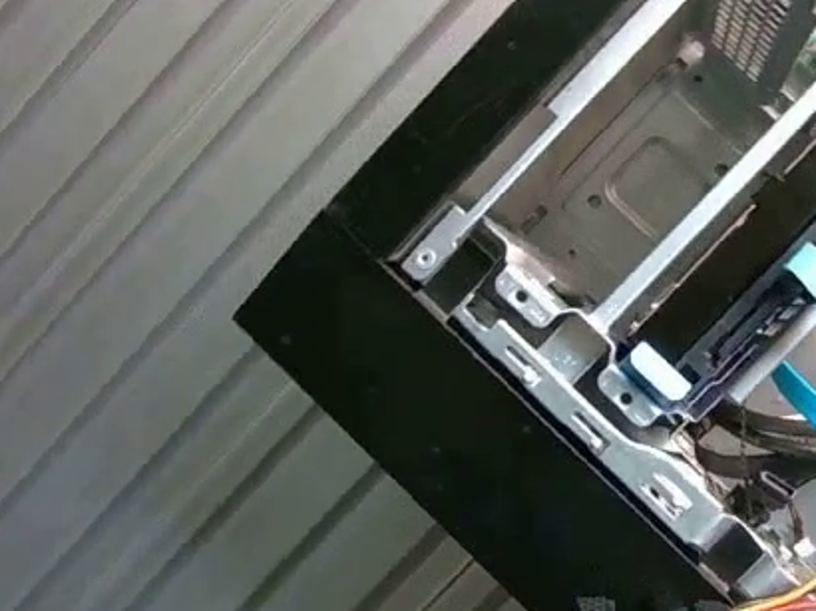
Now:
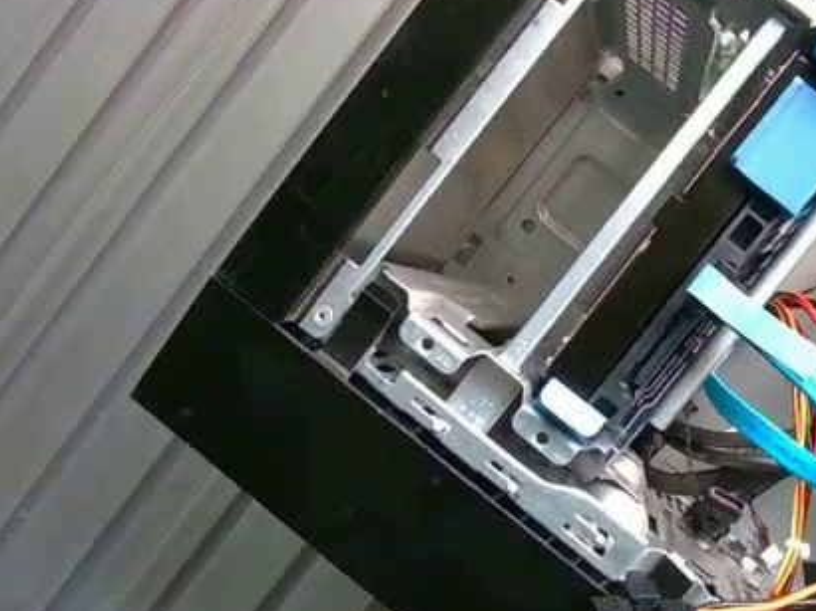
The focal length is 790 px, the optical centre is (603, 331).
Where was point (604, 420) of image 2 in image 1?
[688, 386]
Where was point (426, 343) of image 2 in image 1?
[520, 295]
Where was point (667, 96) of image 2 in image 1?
[747, 87]
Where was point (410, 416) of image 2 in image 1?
[503, 364]
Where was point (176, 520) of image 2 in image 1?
[218, 459]
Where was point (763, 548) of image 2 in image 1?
[796, 540]
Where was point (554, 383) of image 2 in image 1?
[643, 346]
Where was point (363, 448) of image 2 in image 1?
[455, 390]
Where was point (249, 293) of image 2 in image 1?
[358, 228]
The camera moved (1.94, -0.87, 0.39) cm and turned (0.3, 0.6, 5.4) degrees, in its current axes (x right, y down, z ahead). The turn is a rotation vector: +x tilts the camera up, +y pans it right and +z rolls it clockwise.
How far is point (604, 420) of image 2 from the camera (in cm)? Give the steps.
Match in image 1: (688, 386)
Lens distortion: small
With the camera's turn undone = (688, 386) rotated by (-0.3, -0.6, -5.4) degrees = (685, 382)
Disparity in x = 685 − 604 = 81 px
Pixels from centre = 685 − 603 = 82 px
Depth = (focal length × move right − pixels from centre × move ahead) / disparity = (790 × 1.94 − 82 × 0.39) / 81 = (1532.6 − 31.98) / 81 = 1500.62 / 81 = 18.5 cm
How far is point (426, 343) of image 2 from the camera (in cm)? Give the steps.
Match in image 1: (520, 295)
Lens distortion: small
With the camera's turn undone = (520, 295) rotated by (-0.3, -0.6, -5.4) degrees = (509, 307)
Disparity in x = 509 − 426 = 83 px
Pixels from centre = 509 − 603 = -94 px
Depth = (focal length × move right − pixels from centre × move ahead) / disparity = (790 × 1.94 − (-94) × 0.39) / 83 = (1532.6 − (-36.66)) / 83 = 1569.26 / 83 = 18.9 cm
